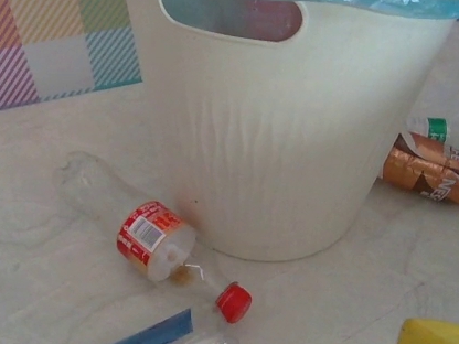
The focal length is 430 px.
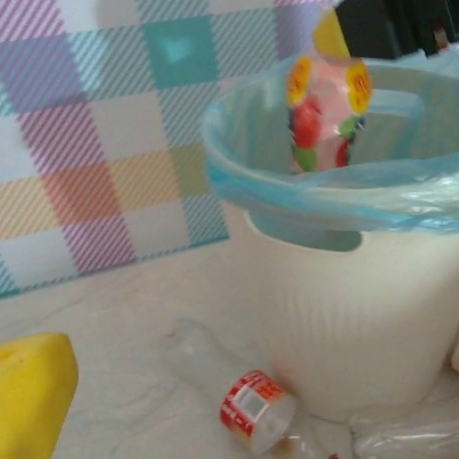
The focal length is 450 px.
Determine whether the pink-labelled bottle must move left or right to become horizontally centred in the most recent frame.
Left
